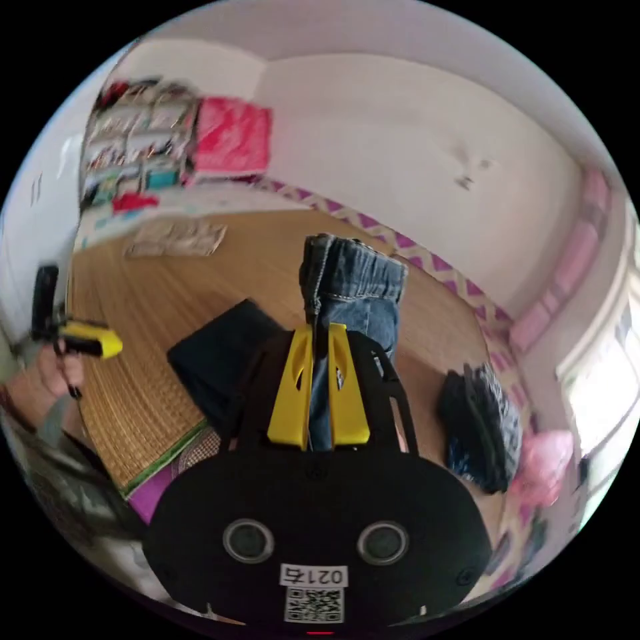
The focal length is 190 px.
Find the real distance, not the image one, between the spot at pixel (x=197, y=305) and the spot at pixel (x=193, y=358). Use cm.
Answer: Looks like 20.1cm.
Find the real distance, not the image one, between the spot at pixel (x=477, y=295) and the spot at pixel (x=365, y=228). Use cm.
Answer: Looks like 134.8cm.
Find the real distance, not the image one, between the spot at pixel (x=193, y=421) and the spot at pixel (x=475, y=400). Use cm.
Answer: Looks like 71.4cm.
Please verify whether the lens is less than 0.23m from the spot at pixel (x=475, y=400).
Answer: No.
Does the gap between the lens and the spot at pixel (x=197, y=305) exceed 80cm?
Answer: No.
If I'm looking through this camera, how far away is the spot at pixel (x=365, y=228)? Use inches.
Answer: Looks like 72.0in.
